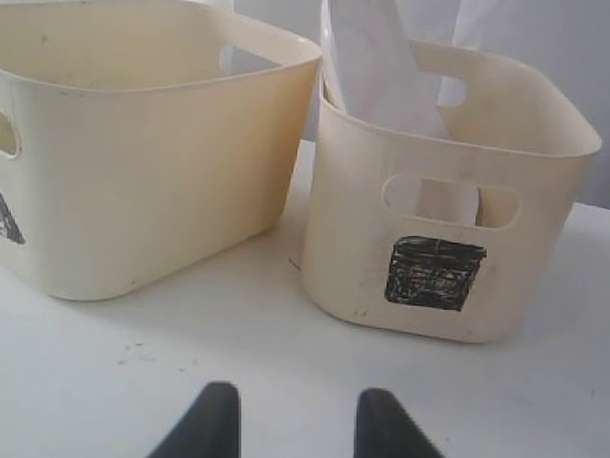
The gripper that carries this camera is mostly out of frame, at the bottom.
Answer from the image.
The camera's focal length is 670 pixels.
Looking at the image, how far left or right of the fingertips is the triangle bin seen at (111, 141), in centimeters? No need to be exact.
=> Estimate: 10cm to the left.
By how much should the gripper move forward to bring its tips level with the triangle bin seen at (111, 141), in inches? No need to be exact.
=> It's 11in.
